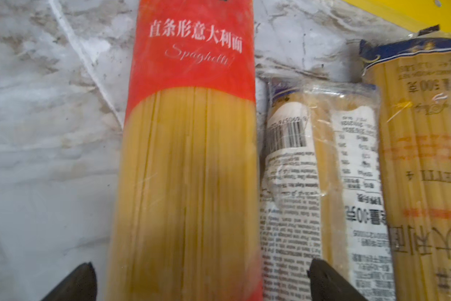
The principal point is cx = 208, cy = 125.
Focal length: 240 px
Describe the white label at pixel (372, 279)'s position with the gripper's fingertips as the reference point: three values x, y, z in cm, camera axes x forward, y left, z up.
[3.5, -9.0, -1.9]
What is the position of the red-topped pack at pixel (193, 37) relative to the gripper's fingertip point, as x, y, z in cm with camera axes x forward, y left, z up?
[5.7, 0.6, 11.0]
